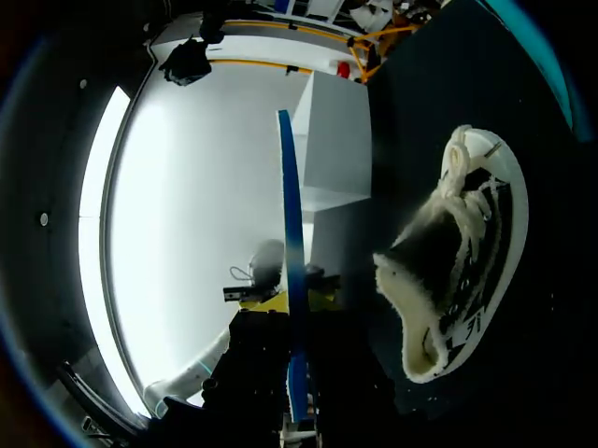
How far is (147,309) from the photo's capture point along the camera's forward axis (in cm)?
131.5

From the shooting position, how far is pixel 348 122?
1.203ft

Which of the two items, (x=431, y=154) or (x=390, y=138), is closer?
(x=431, y=154)

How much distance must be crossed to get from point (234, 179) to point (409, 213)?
1465 millimetres

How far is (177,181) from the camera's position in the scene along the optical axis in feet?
4.60

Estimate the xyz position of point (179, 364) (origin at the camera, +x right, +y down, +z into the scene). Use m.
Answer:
(-1.255, 1.493, 1.358)

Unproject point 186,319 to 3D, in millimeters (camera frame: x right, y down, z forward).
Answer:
(-1032, 892, 1413)

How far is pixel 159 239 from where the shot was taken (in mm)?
1374

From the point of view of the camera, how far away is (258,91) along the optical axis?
151.9 cm

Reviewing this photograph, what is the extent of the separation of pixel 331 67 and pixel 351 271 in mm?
2223

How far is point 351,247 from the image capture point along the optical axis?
17.18 inches

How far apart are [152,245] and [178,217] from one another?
378 millimetres

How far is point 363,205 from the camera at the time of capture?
0.40m

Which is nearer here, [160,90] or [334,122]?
[334,122]

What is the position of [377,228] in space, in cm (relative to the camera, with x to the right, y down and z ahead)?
(14.1, 1.3, 34.6)

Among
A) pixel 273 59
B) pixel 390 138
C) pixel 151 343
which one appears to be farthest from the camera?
pixel 273 59

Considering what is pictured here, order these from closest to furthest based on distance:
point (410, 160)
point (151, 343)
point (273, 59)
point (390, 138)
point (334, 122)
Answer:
point (410, 160), point (390, 138), point (334, 122), point (151, 343), point (273, 59)

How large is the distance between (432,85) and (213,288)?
5.803ft

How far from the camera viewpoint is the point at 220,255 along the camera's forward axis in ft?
4.91

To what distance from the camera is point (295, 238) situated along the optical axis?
0.304ft

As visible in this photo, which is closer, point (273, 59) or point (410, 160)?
point (410, 160)

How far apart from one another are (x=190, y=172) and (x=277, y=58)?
1.51 m

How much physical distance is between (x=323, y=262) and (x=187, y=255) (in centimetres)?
131.7
